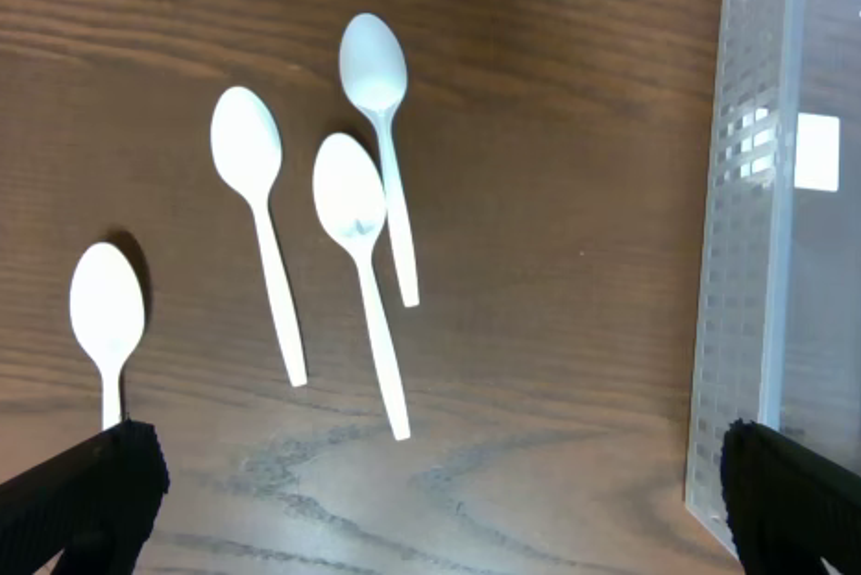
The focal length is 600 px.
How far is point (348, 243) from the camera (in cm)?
32.8
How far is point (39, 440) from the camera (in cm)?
31.5
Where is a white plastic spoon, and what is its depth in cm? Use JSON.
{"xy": [370, 58], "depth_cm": 33.7}
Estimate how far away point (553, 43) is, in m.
0.352
